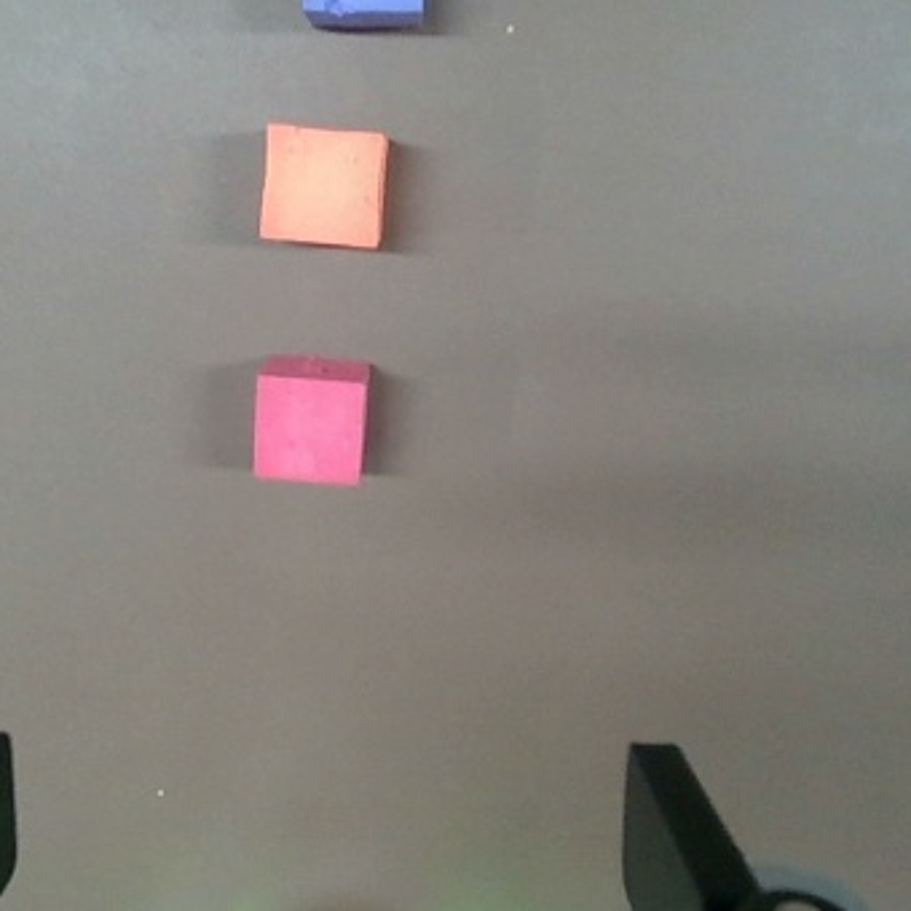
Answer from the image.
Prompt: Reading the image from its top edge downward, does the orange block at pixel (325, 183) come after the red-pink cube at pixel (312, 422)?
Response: no

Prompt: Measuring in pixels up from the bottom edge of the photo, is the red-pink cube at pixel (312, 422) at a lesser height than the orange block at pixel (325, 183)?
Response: yes

